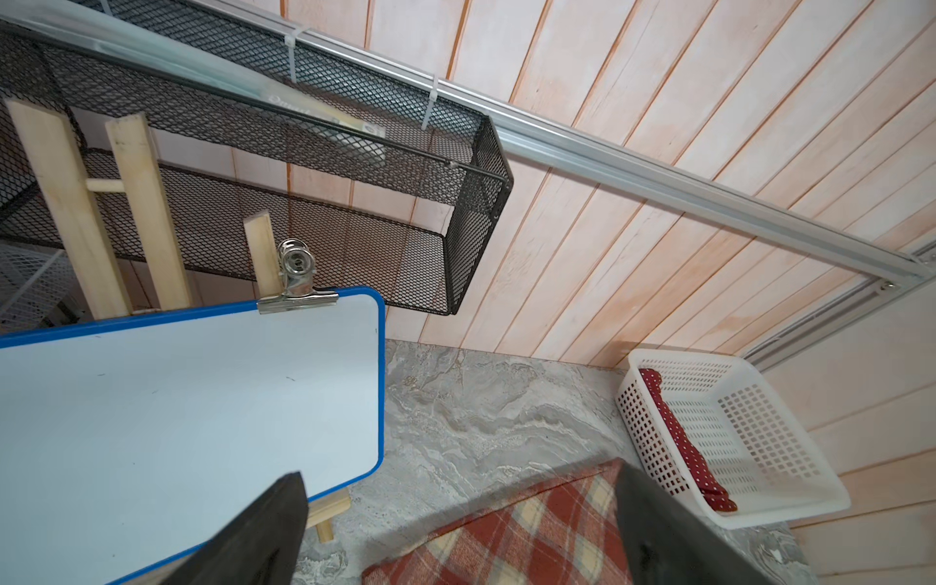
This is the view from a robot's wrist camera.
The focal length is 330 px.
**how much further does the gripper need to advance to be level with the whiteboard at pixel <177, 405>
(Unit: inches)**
Looks like 4.1 in.

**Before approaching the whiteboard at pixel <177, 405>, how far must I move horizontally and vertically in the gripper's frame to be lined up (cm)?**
The gripper should go 19.0 cm left and 7.1 cm down.

